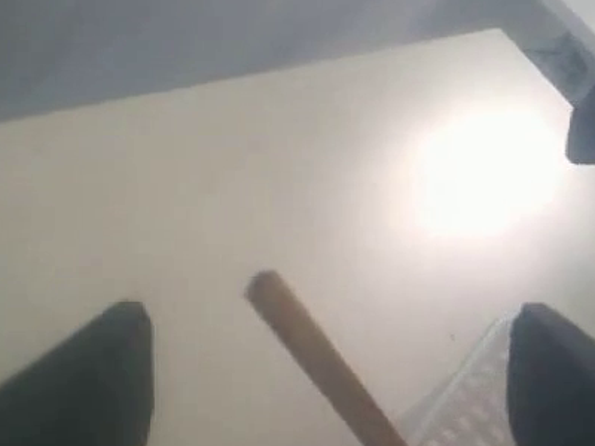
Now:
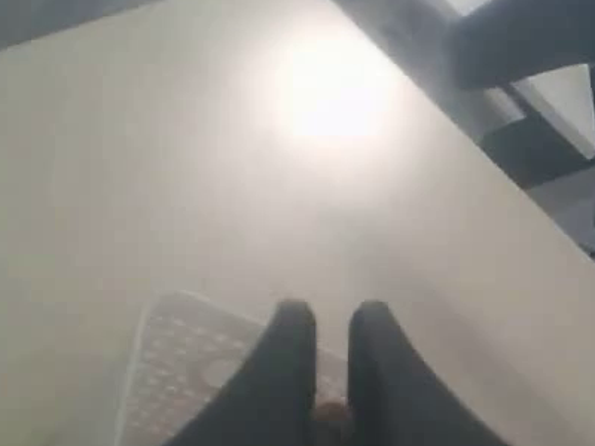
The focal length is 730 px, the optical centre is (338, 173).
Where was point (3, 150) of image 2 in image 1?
[257, 167]
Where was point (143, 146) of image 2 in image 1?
[380, 184]
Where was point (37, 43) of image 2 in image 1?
[284, 70]
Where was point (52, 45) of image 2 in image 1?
[297, 73]
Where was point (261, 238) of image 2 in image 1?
[498, 300]
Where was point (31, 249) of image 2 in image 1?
[285, 271]
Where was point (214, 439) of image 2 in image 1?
on the gripper
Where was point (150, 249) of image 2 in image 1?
[395, 292]
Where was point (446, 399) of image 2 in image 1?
on the gripper
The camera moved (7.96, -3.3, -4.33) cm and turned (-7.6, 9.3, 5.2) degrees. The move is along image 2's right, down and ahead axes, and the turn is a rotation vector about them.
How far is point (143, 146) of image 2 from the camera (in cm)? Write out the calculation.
Match in image 1: (380, 184)
Lens distortion: small
Corrected for the turn = (380, 184) rotated by (7.6, -9.3, -5.2) degrees = (257, 88)
Disparity in x = 257 - 143 = 114 px
Pixels from centre = 257 - 338 = -81 px
Depth = (focal length * move right - pixels from centre * move ahead) / disparity = (730 * 7.96 - (-81) * (-4.33)) / 114 = (5810.8 - 350.73) / 114 = 5460.07 / 114 = 47.9 cm
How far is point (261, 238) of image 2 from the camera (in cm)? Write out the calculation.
Match in image 1: (498, 300)
Lens distortion: small
Corrected for the turn = (498, 300) rotated by (7.6, -9.3, -5.2) degrees = (382, 191)
Disparity in x = 382 - 261 = 121 px
Pixels from centre = 382 - 338 = 44 px
Depth = (focal length * move right - pixels from centre * move ahead) / disparity = (730 * 7.96 - 44 * (-4.33)) / 121 = (5810.8 - (-190.52)) / 121 = 6001.32 / 121 = 49.6 cm
